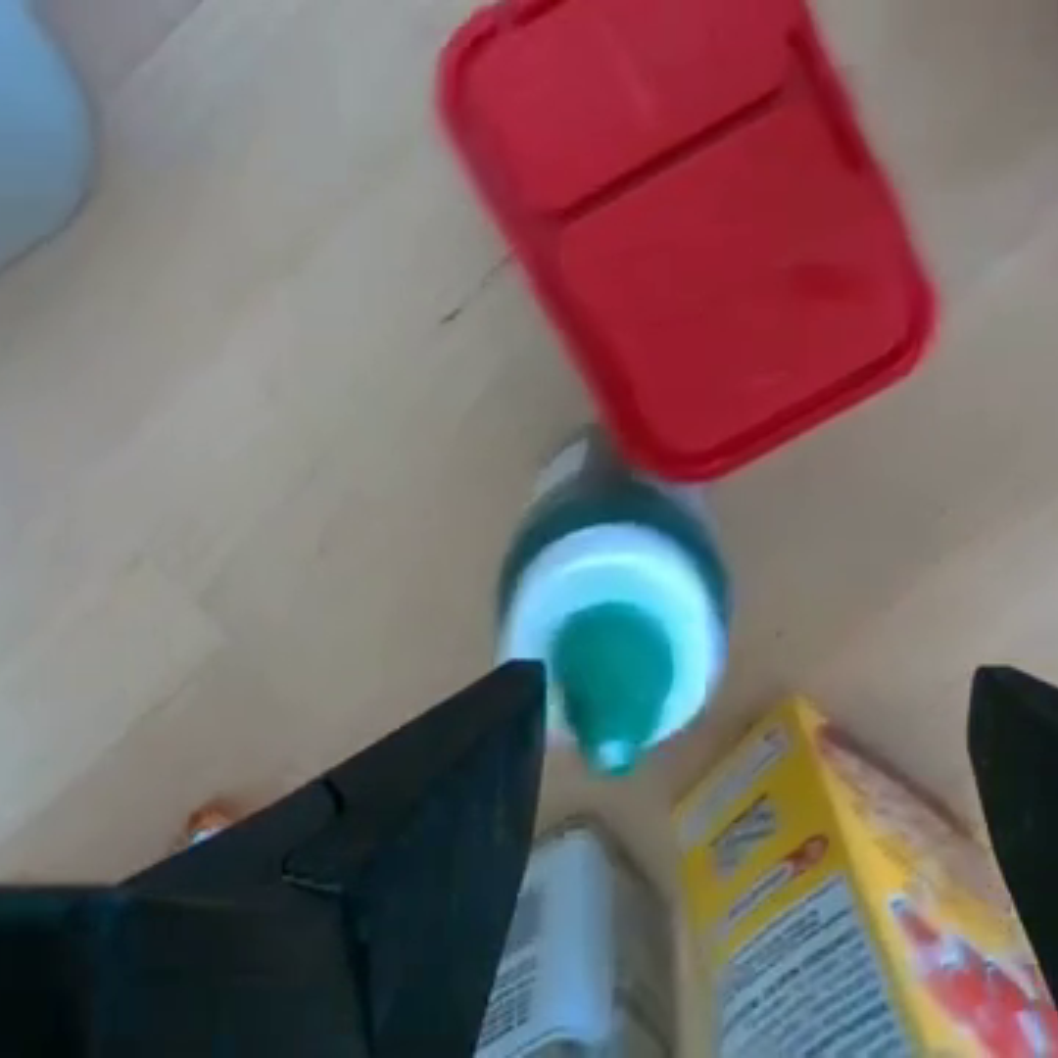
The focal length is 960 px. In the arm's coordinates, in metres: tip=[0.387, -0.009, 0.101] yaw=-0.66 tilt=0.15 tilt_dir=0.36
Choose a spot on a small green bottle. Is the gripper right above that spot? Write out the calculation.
Small green bottle: pixel (615, 583)
Spot straight below the gripper: (741, 672)
Gap right in the picture ≈ -0.016 m
Gap up in the picture ≈ 0.012 m
Picture right, in the arm's axes = (cos(yaw), sin(yaw)) = (cos(-0.66), sin(-0.66)) = (0.790, -0.613)
Picture up, in the arm's axes = (-sin(yaw), cos(yaw)) = (0.613, 0.790)
Move = gap right · picture right + gap up · picture up = -0.016 · (0.790, -0.613) + 0.012 · (0.613, 0.790) = (-0.005, 0.019) m
Goal = tip + move = (0.387, -0.009) + (-0.005, 0.019) = (0.382, 0.010) m
Distance to move = √((-0.005)² + 0.019²) = 0.01965 m
Lined up (within 0.02 m)? 0.01965 < 0.02, so yes
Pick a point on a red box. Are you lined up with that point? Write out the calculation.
Red box: pixel (648, 116)
Spot straight below the gripper: (741, 672)
Gap right in the picture ≈ -0.011 m
Gap up in the picture ≈ 0.068 m
Picture right, in the arm's axes = (cos(yaw), sin(yaw)) = (cos(-0.66), sin(-0.66)) = (0.790, -0.613)
Picture up, in the arm's axes = (-sin(yaw), cos(yaw)) = (0.613, 0.790)
Move = gap right · picture right + gap up · picture up = -0.011 · (0.790, -0.613) + 0.068 · (0.613, 0.790) = (0.033, 0.060) m
Goal = tip + move = (0.387, -0.009) + (0.033, 0.060) = (0.420, 0.051) m
Distance to move = √(0.033² + 0.060²) = 0.068 m
Lined up (within 0.02 m)? 0.068 ≥ 0.02, so no
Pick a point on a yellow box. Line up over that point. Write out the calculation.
Yellow box: pixel (850, 915)
Spot straight below the gripper: (741, 672)
Gap right in the picture ≈ 0.021 m
Gap up in the picture ≈ -0.050 m
Picture right, in the arm's axes = (cos(yaw), sin(yaw)) = (cos(-0.66), sin(-0.66)) = (0.790, -0.613)
Picture up, in the arm's axes = (-sin(yaw), cos(yaw)) = (0.613, 0.790)
Move = gap right · picture right + gap up · picture up = 0.021 · (0.790, -0.613) + (-0.050) · (0.613, 0.790) = (-0.014, -0.052) m
Goal = tip + move = (0.387, -0.009) + (-0.014, -0.052) = (0.373, -0.061) m
Distance to move = √((-0.014)² + (-0.052)²) = 0.054 m
Lined up to begin with (within 0.02 m)? 0.054 ≥ 0.02, so no
